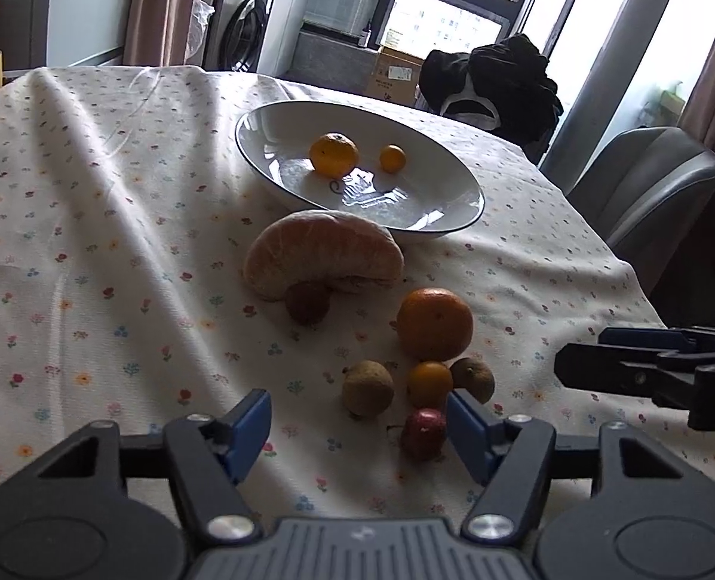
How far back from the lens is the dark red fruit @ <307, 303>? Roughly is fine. 10 inches.
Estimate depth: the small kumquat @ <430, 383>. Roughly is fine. 9 inches.
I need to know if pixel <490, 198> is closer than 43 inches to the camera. Yes.
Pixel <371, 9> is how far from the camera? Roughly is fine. 98 inches.
